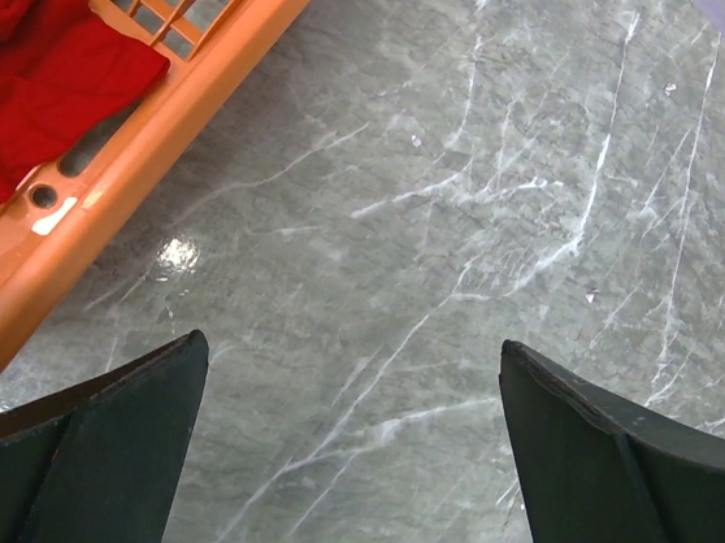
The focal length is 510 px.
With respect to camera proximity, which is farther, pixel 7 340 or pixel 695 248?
pixel 695 248

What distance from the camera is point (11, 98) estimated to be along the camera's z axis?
214 mm

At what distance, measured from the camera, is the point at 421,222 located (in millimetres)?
322

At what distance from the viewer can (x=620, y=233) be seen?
1.283 feet

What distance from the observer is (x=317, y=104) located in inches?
11.77

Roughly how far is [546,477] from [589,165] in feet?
1.08

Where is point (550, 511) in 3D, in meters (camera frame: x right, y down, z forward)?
(0.040, 0.051, 0.104)

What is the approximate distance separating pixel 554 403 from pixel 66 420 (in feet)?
0.30

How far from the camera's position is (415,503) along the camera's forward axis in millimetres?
309

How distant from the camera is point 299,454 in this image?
0.927 ft

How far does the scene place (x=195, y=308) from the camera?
26.6cm

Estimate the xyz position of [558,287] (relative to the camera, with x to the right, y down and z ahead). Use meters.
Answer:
(0.141, 0.012, 0.363)

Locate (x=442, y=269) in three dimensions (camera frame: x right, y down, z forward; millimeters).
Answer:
(51, -1, 326)

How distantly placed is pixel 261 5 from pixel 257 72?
178mm

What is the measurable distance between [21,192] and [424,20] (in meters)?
0.25

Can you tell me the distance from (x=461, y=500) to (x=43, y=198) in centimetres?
29.0

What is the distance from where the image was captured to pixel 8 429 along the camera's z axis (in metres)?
0.08

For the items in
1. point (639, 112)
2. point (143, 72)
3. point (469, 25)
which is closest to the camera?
point (143, 72)

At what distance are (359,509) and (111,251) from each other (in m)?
0.20

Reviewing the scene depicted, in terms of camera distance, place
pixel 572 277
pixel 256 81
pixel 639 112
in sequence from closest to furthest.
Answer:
pixel 256 81
pixel 572 277
pixel 639 112

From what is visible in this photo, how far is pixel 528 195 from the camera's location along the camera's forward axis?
357 mm

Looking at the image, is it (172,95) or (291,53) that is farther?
(291,53)

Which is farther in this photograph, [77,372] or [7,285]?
[77,372]
